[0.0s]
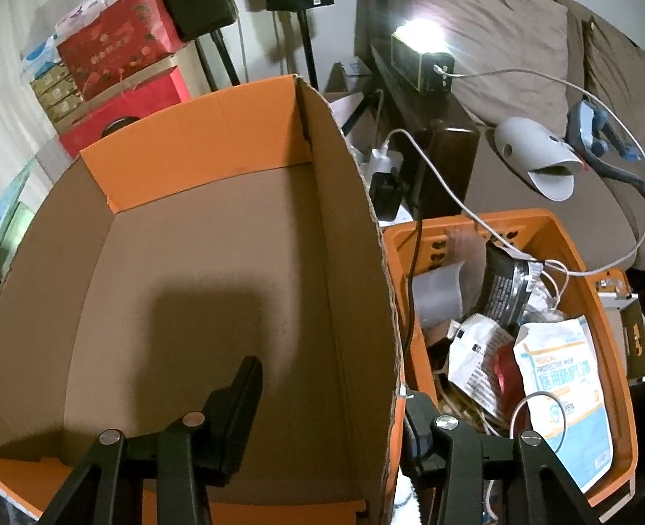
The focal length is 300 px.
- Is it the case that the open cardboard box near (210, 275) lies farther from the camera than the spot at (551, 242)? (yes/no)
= no
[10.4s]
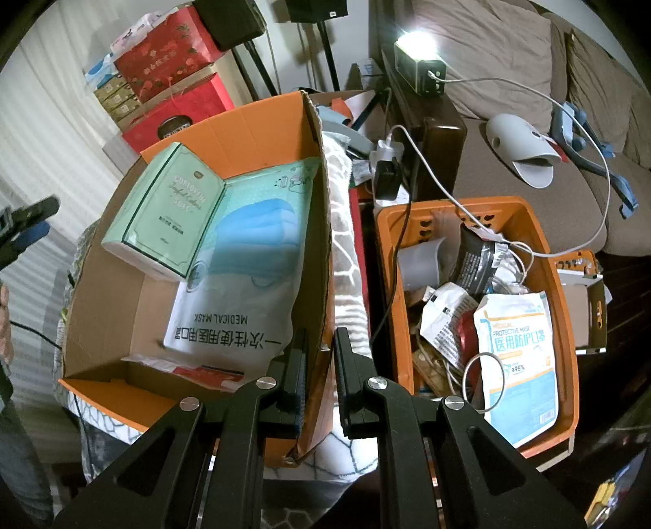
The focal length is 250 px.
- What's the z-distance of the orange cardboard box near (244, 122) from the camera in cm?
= 23.6
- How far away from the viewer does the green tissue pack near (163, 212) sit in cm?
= 19.6
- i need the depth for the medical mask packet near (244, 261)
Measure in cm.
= 21.3
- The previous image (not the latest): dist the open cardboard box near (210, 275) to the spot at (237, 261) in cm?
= 2.3
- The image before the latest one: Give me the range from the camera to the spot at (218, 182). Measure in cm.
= 28.0
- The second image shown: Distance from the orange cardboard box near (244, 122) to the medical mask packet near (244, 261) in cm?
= 16.0
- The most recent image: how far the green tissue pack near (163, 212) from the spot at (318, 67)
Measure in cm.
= 99.2
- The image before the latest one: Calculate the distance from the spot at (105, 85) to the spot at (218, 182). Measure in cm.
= 57.7
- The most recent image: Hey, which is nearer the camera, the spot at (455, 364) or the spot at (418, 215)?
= spot at (455, 364)
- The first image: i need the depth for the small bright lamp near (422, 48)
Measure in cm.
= 35.2
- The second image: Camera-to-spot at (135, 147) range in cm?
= 53.1
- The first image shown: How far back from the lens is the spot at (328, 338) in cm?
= 17.3
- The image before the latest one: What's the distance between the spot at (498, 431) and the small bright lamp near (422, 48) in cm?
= 50.1
